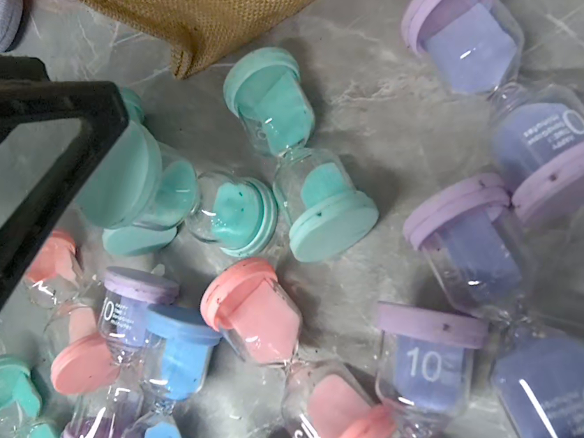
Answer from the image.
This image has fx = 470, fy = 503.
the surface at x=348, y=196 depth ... 209 millimetres
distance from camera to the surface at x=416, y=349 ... 179 millimetres
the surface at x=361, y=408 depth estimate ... 197 millimetres
